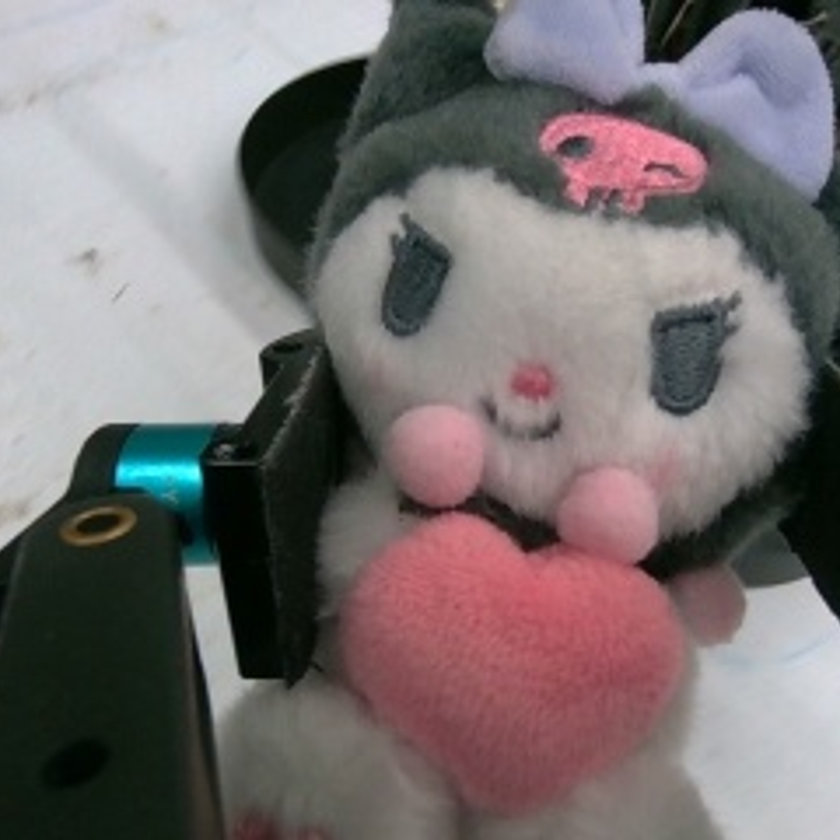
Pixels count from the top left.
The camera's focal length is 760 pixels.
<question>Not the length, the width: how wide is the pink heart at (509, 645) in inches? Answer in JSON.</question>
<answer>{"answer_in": 1.3}</answer>
